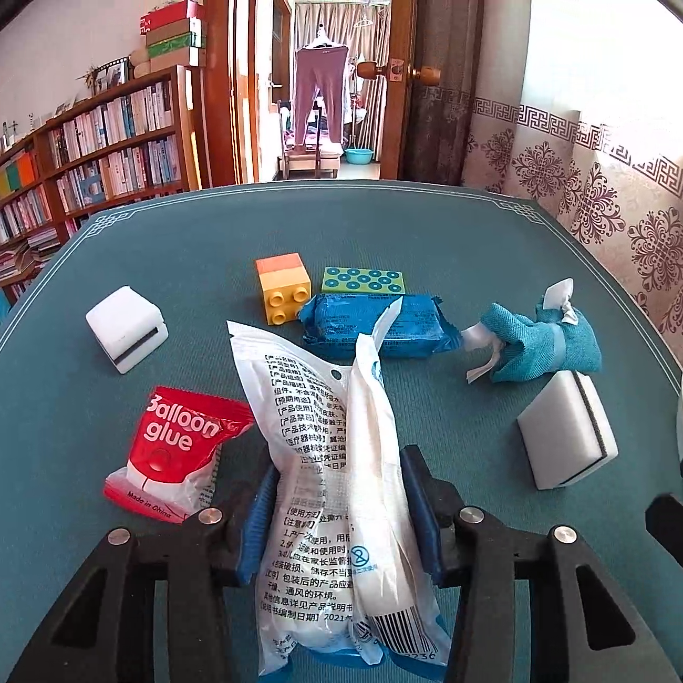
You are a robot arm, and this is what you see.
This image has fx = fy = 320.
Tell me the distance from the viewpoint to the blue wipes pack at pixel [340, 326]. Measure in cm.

~18.9 cm.

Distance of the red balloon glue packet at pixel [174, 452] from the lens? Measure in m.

~0.132 m.

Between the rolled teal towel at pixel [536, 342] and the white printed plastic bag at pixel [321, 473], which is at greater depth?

The rolled teal towel.

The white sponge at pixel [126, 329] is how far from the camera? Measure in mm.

~177 mm.

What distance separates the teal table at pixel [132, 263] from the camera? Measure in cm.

~27.8 cm.

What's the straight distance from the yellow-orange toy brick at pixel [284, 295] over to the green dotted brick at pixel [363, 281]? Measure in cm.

~6.2 cm.

